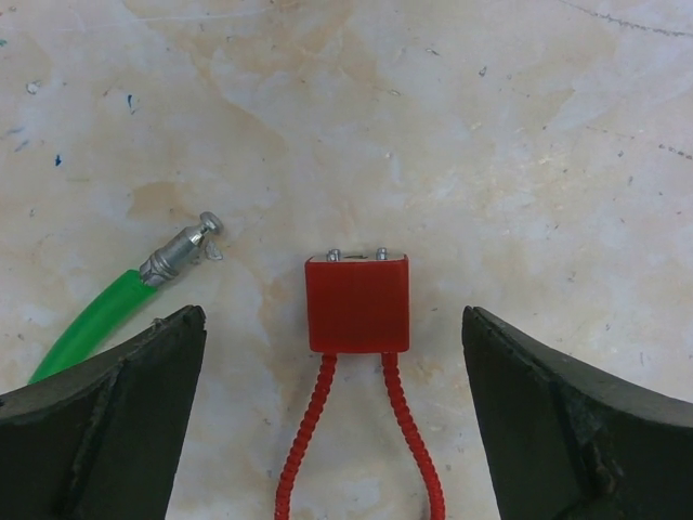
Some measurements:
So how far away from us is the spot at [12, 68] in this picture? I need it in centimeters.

16 cm.

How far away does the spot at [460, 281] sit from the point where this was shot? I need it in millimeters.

167 mm.

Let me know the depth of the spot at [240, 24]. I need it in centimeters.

15 cm.

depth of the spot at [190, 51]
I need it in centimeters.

16 cm.

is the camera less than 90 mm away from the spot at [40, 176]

Nope.

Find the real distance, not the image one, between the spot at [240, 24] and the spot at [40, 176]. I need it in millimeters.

90 mm.

